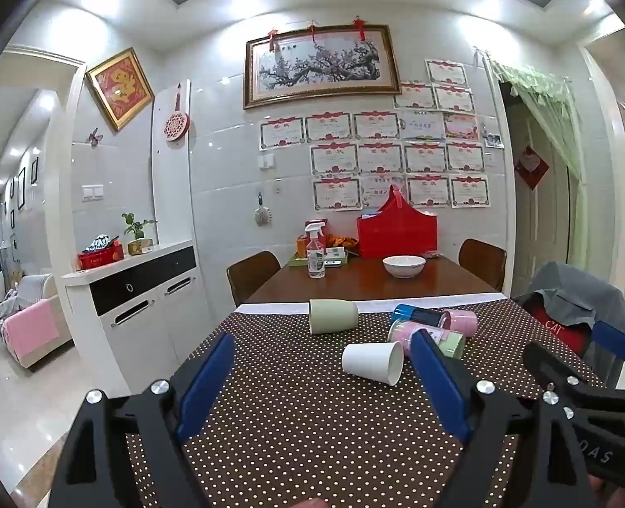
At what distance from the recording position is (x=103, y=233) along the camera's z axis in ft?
3.69

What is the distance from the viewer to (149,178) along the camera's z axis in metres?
1.55

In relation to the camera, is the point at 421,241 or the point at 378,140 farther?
the point at 378,140

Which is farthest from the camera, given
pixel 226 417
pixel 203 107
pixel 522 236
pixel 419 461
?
pixel 522 236

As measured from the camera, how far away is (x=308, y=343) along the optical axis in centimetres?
53.4

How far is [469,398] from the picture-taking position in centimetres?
6.5

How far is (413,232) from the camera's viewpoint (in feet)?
4.07

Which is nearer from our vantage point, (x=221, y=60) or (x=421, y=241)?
(x=421, y=241)

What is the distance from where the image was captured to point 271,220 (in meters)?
1.55

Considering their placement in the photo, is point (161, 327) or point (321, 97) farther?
point (321, 97)

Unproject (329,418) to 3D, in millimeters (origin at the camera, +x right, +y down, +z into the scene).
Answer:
(23, 235, 312)

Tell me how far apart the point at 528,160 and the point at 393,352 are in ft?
8.15

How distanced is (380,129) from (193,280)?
1517 mm

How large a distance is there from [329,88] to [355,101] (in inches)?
7.10

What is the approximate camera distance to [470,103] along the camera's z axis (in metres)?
1.20

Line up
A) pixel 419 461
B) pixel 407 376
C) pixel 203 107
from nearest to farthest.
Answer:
pixel 419 461, pixel 407 376, pixel 203 107

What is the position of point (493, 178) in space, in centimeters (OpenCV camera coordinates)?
(113.8, -49.5, 127.9)

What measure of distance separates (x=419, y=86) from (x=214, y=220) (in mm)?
1575

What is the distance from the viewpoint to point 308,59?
4.239ft

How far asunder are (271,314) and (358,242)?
79.4 centimetres

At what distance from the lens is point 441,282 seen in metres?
0.83

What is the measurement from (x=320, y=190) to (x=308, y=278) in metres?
0.65

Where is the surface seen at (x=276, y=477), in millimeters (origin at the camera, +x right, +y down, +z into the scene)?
(-45, 261, 213)
